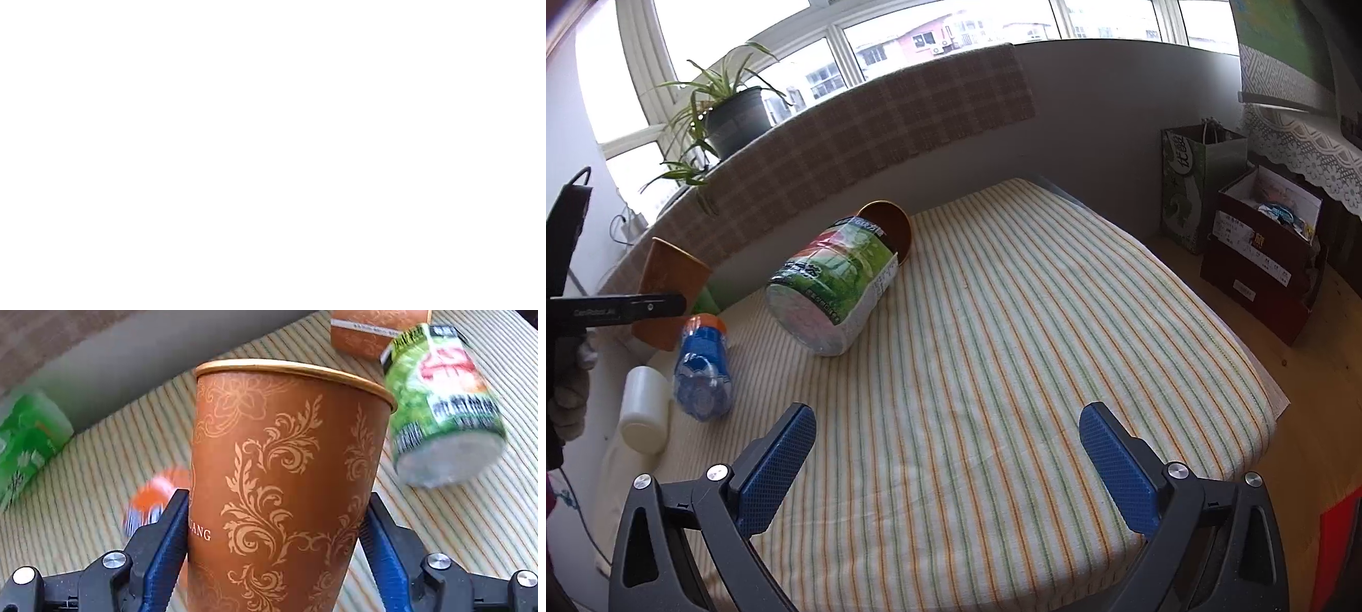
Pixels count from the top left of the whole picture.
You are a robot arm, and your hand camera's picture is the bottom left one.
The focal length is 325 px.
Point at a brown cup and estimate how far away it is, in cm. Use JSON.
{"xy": [283, 504], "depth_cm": 8.1}
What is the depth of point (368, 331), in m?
0.260
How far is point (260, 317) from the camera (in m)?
0.352
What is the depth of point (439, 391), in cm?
18.5
